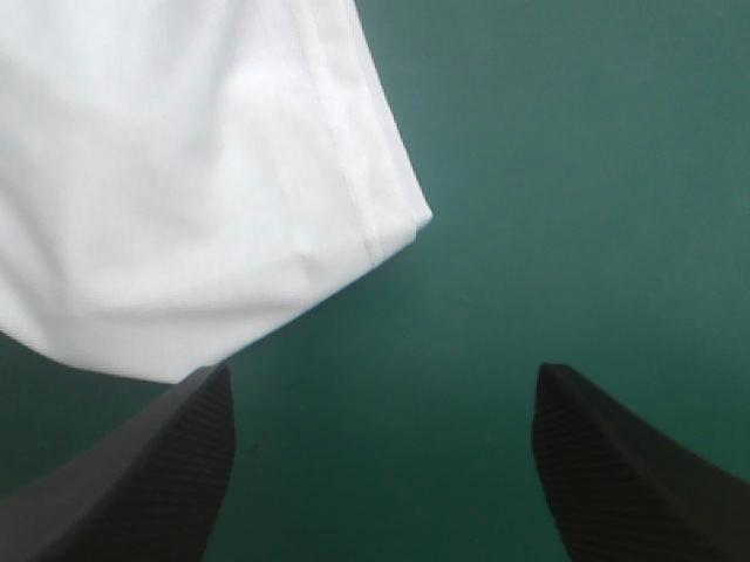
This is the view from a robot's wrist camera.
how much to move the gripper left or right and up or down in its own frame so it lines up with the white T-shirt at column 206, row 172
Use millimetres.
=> Shift 66 mm left and 23 mm up.
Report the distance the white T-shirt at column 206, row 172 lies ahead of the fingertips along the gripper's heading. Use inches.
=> The white T-shirt at column 206, row 172: 4.7 in.
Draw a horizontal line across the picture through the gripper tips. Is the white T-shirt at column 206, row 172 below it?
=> No.
